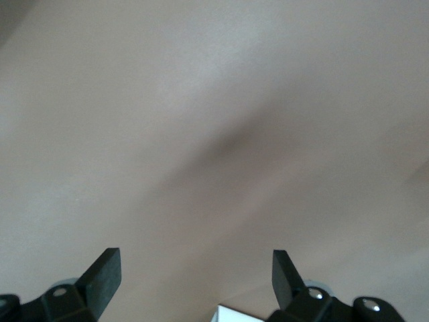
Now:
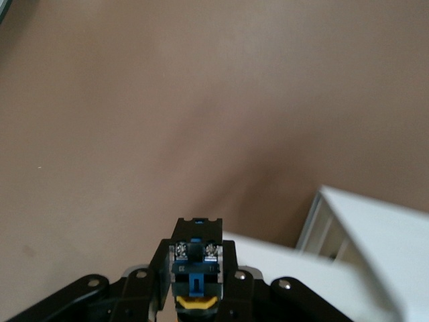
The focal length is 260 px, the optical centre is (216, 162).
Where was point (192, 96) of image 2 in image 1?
[107, 222]
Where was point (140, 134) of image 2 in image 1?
[54, 246]
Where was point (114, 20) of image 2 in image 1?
[28, 145]
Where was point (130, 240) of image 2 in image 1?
out of view
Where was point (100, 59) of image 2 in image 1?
[12, 177]
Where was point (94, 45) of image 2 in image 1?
[5, 163]
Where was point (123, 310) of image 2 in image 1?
on the gripper
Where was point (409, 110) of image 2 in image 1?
[298, 256]
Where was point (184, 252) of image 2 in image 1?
moved
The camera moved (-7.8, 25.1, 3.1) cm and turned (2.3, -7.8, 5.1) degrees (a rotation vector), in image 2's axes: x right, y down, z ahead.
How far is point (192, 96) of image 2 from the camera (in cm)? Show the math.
Match in image 1: (107, 222)
Lens distortion: small
Corrected for the turn = (107, 222) rotated by (-2.3, 7.8, -5.1) degrees = (152, 238)
Parallax in y = 238 − 96 = 142 px
Pixels from centre = 238 − 162 = 76 px
Depth = (focal length × move down − pixels from centre × move ahead) / parallax = (260 × 25.1 − 76 × 3.1) / 142 = (6526 − 235.6) / 142 = 6290.4 / 142 = 44.3 cm
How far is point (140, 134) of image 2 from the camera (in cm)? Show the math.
Match in image 1: (54, 246)
Lens distortion: small
Corrected for the turn = (54, 246) rotated by (-2.3, 7.8, -5.1) degrees = (105, 263)
Parallax in y = 263 − 134 = 129 px
Pixels from centre = 263 − 162 = 101 px
Depth = (focal length × move down − pixels from centre × move ahead) / parallax = (260 × 25.1 − 101 × 3.1) / 129 = (6526 − 313.1) / 129 = 6212.9 / 129 = 48.2 cm
